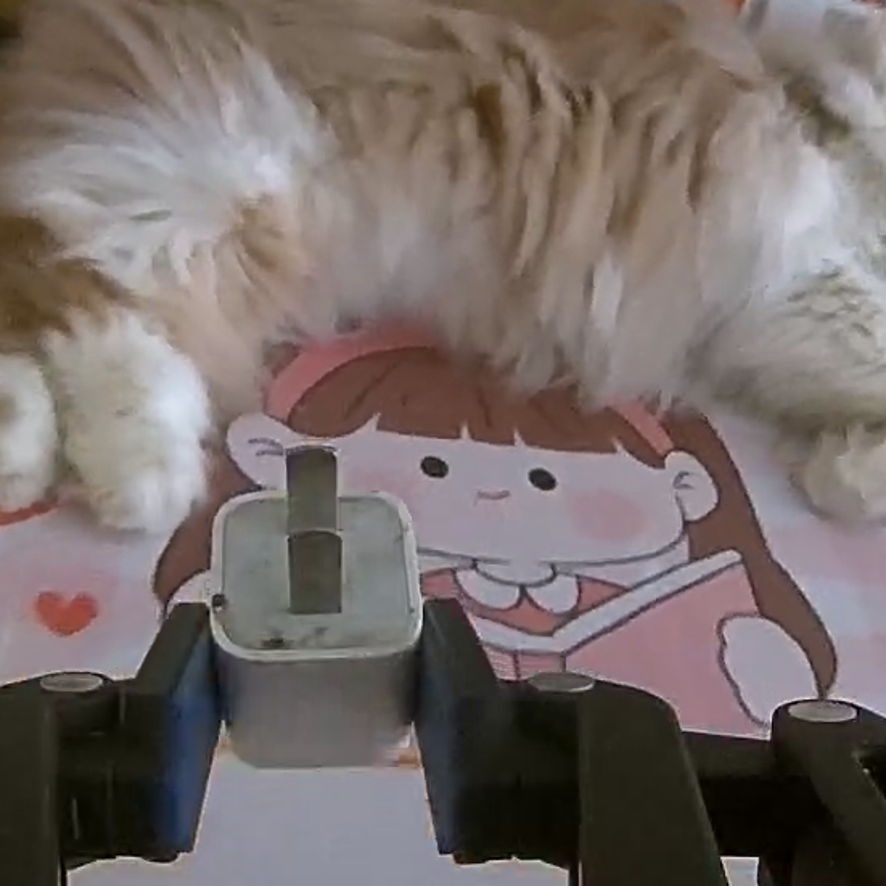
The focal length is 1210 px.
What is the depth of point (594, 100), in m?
0.410
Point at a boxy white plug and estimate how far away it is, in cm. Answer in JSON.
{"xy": [315, 647], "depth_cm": 11.7}
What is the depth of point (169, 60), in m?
0.405
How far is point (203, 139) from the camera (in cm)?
39.1
